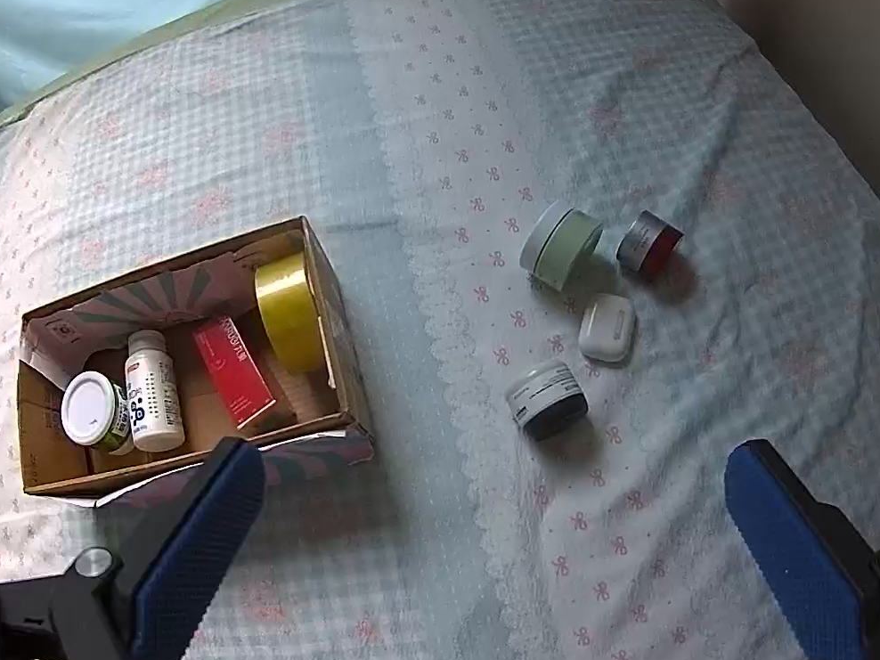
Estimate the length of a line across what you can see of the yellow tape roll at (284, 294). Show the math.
Real size ≈ 8.7 cm
Opposite edges: (277, 261), (300, 372)
Size in the image = √((300 - 277)² + (372 - 261)²) = 113 px
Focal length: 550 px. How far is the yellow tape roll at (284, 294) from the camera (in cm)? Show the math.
Depth = focal length × real size / size in the image = 550 × 8.7 / 113 = 42.3 cm
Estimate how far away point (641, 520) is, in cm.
39.1
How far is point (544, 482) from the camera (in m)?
0.416
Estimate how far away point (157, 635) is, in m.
0.061
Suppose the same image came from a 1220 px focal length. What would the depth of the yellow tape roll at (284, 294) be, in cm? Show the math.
Depth = focal length × real size / size in the image = 1220 × 8.7 / 113 = 93.9 cm
